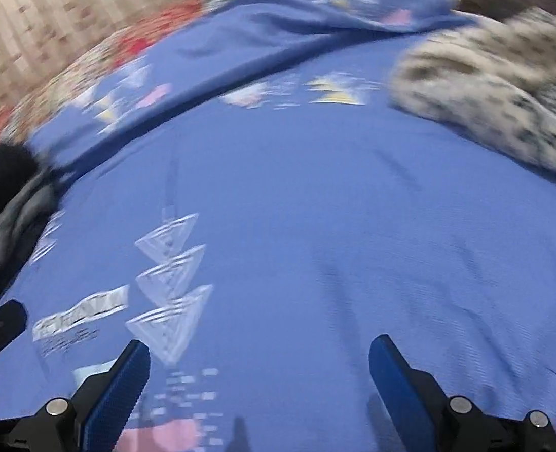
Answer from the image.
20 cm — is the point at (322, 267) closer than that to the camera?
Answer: No
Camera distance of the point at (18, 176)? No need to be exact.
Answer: About 47 cm
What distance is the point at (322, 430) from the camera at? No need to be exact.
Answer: About 17 cm
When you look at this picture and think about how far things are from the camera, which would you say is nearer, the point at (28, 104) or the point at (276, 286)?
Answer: The point at (276, 286)
